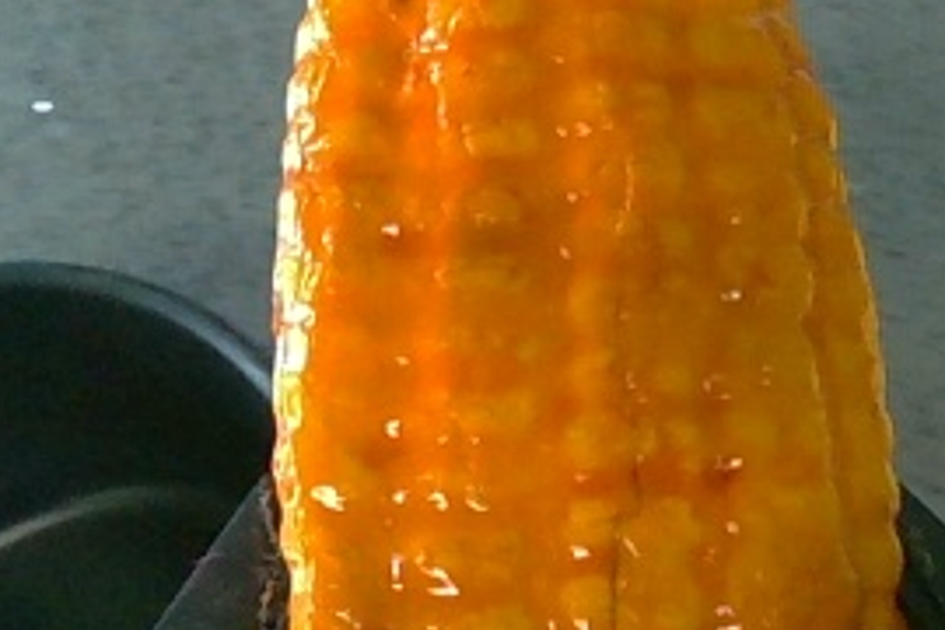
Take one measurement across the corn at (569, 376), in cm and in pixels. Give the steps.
Physical size ≈ 3.7 cm
Edge pixels: (276, 380), (878, 372)
Size in the image = √((878 - 276)² + (380 - 372)²) = 602 px
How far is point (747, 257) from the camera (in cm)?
8.4
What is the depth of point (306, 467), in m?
0.08
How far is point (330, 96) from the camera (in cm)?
9.1
